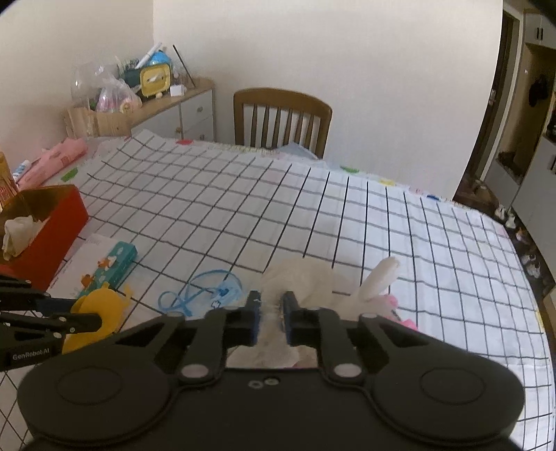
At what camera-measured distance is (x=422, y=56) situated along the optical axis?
74.8 cm

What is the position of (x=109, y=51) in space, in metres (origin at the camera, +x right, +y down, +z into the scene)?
(-0.688, -0.780, 0.708)

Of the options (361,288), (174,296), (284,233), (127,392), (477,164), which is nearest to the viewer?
(127,392)

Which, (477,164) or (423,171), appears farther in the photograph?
(477,164)

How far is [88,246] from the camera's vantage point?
284 millimetres

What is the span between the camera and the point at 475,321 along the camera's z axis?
0.25m

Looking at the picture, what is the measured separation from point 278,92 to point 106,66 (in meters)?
0.68

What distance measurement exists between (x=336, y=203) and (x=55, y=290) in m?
0.43

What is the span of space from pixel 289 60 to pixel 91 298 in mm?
1126

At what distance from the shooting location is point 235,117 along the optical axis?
1093mm

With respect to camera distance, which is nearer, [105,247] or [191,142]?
[105,247]

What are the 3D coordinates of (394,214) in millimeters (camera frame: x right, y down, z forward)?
(205, -38, 404)

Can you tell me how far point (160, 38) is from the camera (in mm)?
921

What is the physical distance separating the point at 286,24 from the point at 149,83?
61.6 centimetres

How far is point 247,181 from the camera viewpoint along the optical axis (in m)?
0.45

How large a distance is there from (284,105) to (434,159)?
75.6cm

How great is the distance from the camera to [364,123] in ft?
3.40

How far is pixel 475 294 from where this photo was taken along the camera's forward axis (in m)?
0.28

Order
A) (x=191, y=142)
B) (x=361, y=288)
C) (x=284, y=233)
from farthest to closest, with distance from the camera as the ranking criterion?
(x=191, y=142), (x=284, y=233), (x=361, y=288)

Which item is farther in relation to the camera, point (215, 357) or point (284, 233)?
point (284, 233)

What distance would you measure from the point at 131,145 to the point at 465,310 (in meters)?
0.71

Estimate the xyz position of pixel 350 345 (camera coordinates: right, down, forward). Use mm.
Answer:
(22, 32, 69)

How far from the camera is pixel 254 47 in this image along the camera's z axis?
914 millimetres
